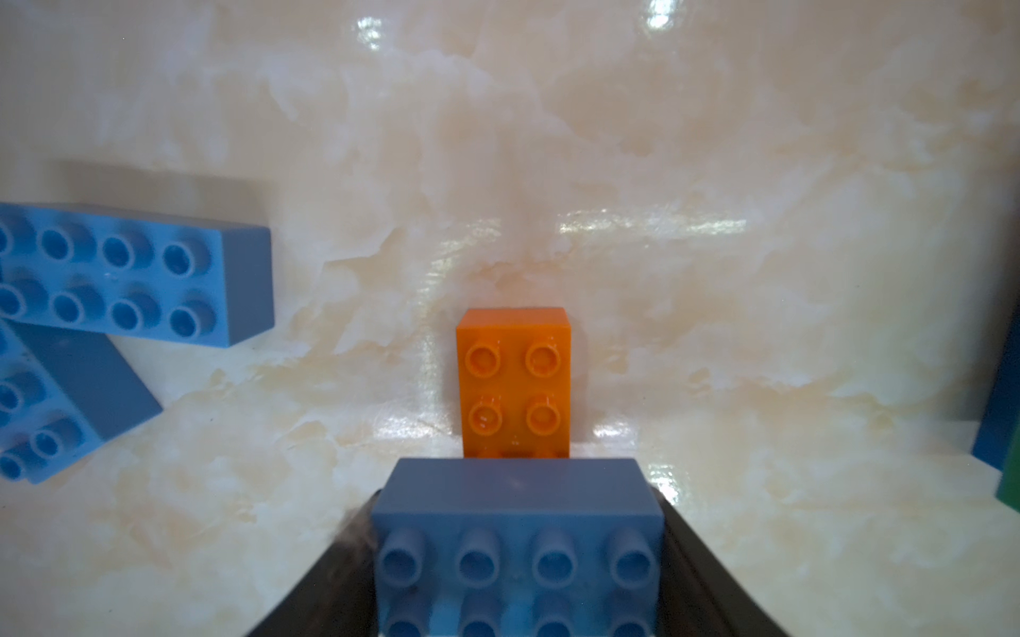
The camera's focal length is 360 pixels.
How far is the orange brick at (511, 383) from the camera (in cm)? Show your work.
Actual span ≈ 3.1 cm
Edges: (459, 384), (570, 383)
Span in the image = sqrt((570 - 459)^2 + (384 - 383)^2) = 111 px
Depth = focal length * actual span / span in the image = 360 * 3.1 / 111 = 10.1 cm
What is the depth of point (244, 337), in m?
0.109
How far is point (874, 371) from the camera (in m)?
0.117
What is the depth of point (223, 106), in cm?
10.7
